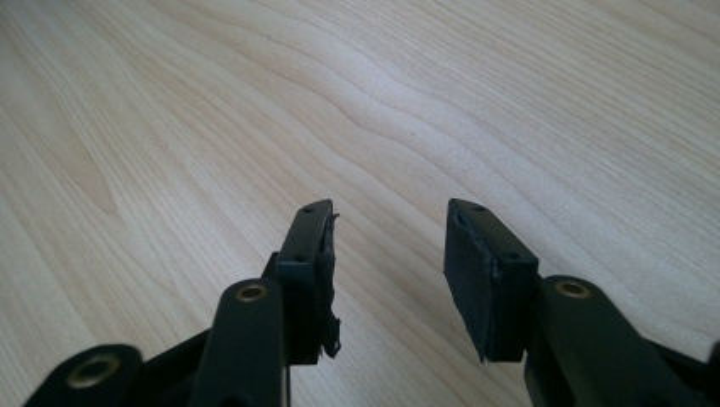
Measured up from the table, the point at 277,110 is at 0.0 cm.
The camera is 14.6 cm above the table.
